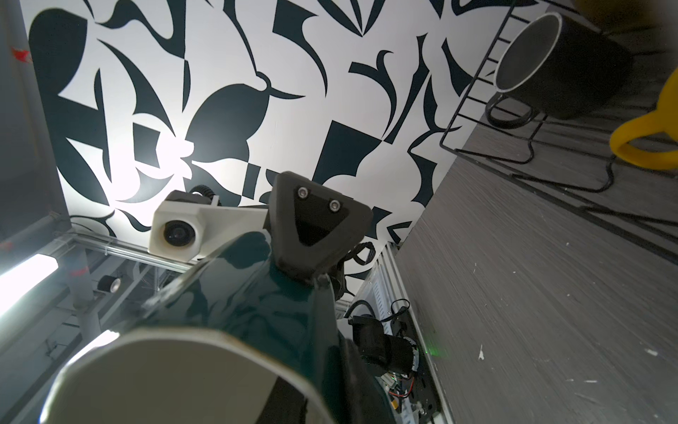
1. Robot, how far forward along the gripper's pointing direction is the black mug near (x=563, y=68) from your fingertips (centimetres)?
About 22.0 centimetres
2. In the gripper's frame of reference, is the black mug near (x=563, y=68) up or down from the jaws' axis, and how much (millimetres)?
Up by 104 millimetres
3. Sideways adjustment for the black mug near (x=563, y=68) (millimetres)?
Right by 242 millimetres
